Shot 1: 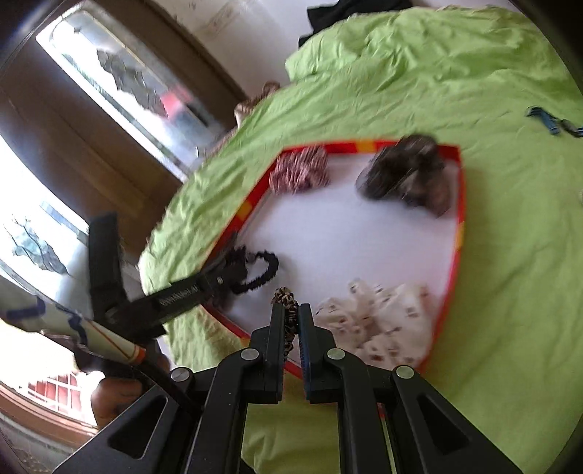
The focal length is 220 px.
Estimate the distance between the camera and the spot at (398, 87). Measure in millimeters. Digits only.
330

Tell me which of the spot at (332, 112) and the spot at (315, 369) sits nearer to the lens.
spot at (315, 369)

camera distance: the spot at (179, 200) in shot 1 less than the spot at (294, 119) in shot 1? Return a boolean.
False

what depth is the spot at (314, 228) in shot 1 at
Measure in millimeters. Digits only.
240

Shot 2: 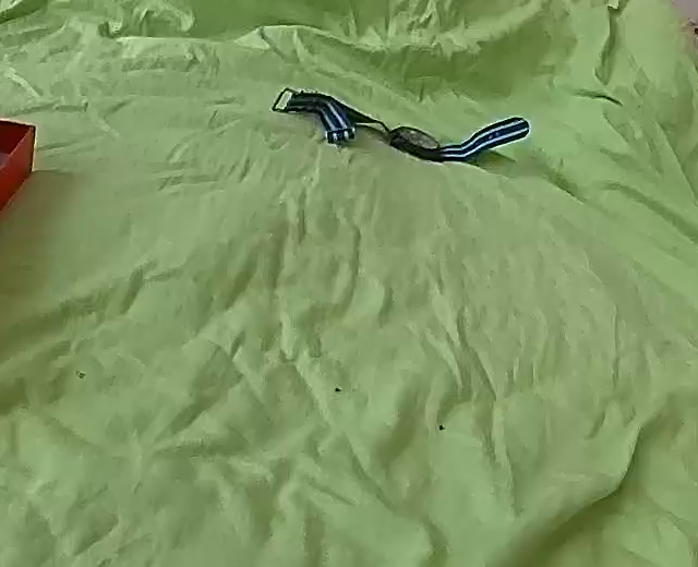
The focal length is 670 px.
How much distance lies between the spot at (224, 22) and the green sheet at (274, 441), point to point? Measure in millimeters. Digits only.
487

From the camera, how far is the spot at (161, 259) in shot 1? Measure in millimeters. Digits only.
407

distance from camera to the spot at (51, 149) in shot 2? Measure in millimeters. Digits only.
388

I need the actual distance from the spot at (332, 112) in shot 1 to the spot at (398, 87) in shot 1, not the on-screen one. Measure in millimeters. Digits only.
162

